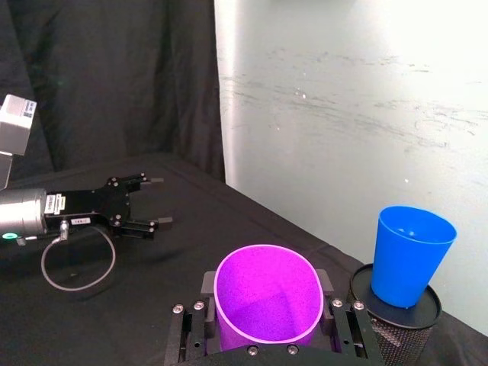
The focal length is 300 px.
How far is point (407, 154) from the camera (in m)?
0.673
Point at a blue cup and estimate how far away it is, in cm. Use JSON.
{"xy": [407, 243], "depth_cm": 24.6}
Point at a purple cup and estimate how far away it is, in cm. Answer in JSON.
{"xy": [267, 286], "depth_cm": 16.9}
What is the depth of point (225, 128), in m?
1.129
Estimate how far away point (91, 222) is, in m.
0.382
